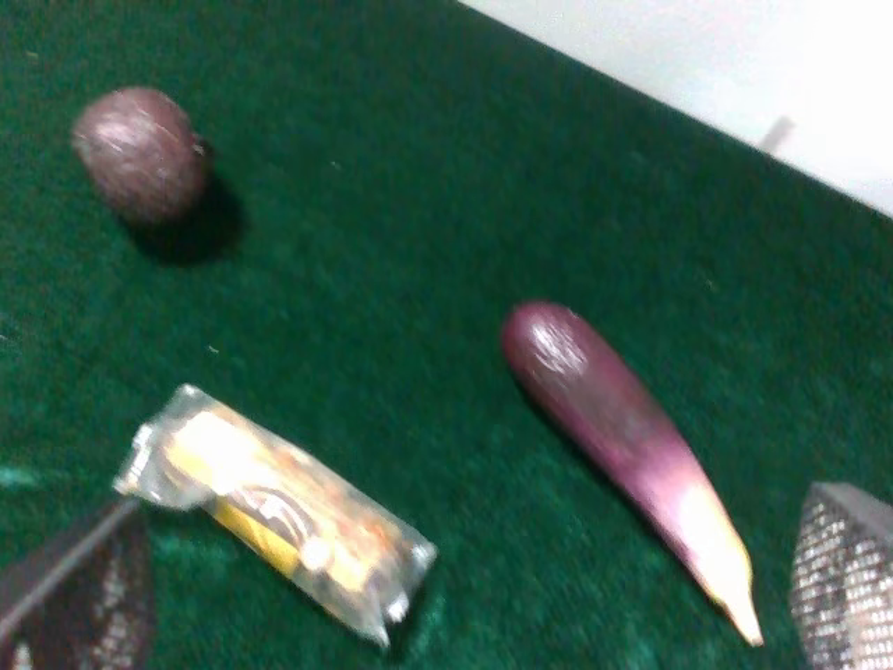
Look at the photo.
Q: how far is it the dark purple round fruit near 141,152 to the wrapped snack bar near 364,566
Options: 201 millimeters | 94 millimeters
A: 201 millimeters
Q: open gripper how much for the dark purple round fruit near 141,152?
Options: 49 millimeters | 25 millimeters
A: 49 millimeters
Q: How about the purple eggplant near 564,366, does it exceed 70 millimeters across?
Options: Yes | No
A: No
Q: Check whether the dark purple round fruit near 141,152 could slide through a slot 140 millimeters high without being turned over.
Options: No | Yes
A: Yes
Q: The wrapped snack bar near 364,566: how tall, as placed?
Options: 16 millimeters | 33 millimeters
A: 33 millimeters
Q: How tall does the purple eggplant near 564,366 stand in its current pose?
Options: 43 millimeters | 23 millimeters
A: 43 millimeters
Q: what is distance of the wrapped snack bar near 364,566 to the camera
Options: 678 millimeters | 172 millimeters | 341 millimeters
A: 341 millimeters
